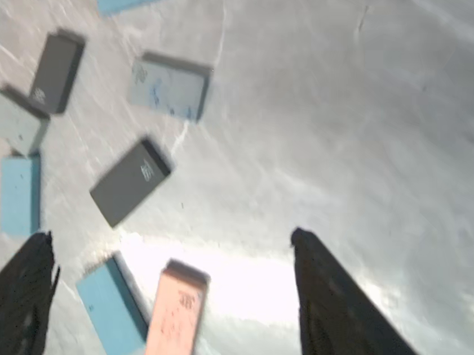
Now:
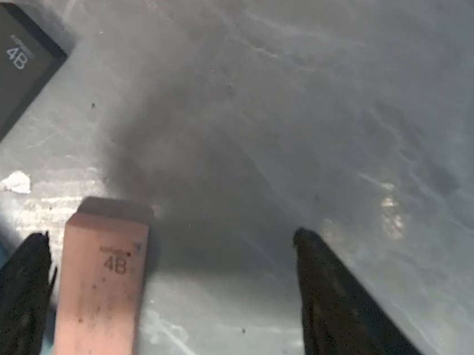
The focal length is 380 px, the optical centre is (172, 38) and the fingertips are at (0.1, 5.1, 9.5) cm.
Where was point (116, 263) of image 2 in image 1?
[186, 301]
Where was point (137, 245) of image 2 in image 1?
[198, 294]
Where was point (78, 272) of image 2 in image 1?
[164, 302]
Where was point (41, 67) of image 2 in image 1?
[157, 179]
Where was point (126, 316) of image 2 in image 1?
[188, 336]
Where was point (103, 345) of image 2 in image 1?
[173, 350]
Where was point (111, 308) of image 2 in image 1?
[180, 329]
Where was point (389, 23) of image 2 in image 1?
[360, 193]
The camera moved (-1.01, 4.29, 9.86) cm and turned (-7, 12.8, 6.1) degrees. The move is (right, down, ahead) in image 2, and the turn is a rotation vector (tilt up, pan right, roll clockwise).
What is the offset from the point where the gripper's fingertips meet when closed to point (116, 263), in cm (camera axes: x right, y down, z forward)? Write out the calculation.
Same point in image 1: (186, 301)
Lens distortion: small, but non-square pixels can throw off triangulation
Depth ≈ 11.3 cm
Right of the camera ≈ -1.7 cm
Down from the camera ≈ 6.3 cm
Offset = (right, down, depth) - fingertips = (-1.7, 6.3, 11.3) - (0.1, 5.1, 9.5) = (-1.8, 1.2, 1.8) cm
Between the fingers? no
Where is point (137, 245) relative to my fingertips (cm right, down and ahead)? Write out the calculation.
Same point in image 1: (198, 294)
Lens distortion: small, but non-square pixels can throw off triangulation
Depth ≈ 11.3 cm
Right of the camera ≈ -1.1 cm
Down from the camera ≈ 5.8 cm
Offset = (right, down, depth) - fingertips = (-1.1, 5.8, 11.3) - (0.1, 5.1, 9.5) = (-1.2, 0.7, 1.8) cm
Between the fingers? maybe
